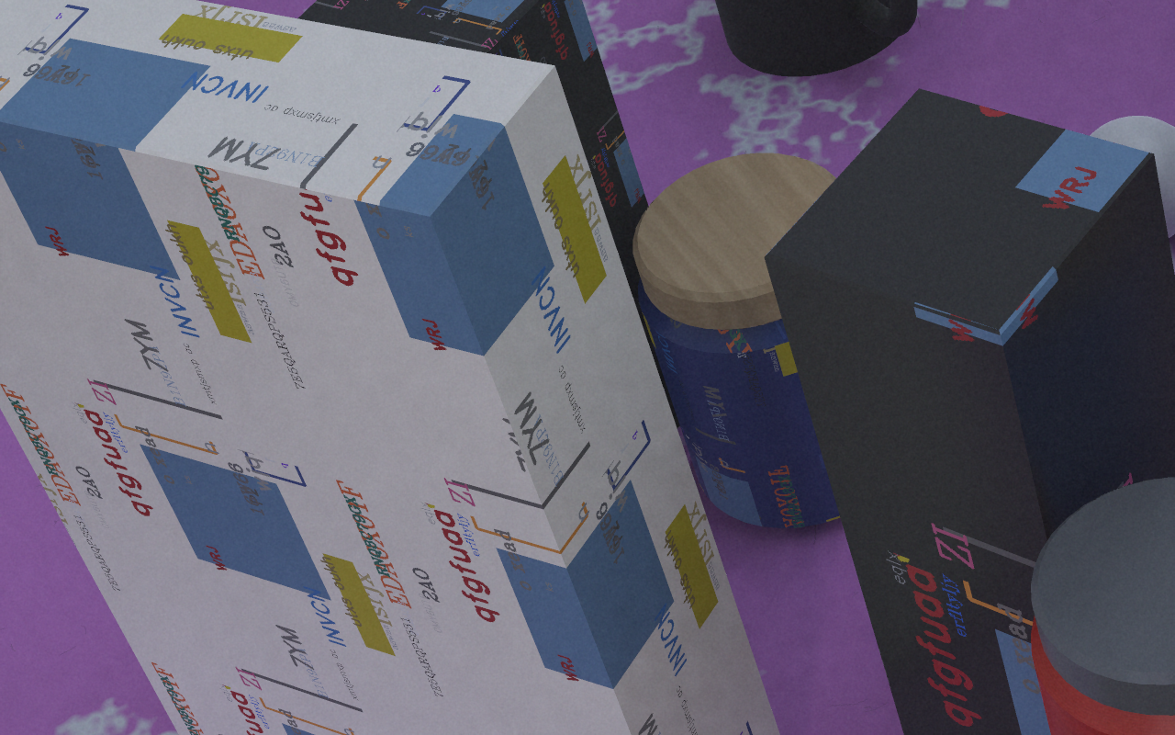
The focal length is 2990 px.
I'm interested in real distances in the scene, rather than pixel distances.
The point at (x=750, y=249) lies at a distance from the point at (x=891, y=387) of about 6.2 inches.
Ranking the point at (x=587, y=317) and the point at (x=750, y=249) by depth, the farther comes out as the point at (x=750, y=249).
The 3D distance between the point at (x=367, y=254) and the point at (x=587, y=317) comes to 2.5 inches.
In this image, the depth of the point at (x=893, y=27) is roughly 41.8 inches.
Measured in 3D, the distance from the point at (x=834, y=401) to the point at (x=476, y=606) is 4.2 inches.
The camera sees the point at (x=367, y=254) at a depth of 26.8 inches.
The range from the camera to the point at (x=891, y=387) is 28.9 inches.
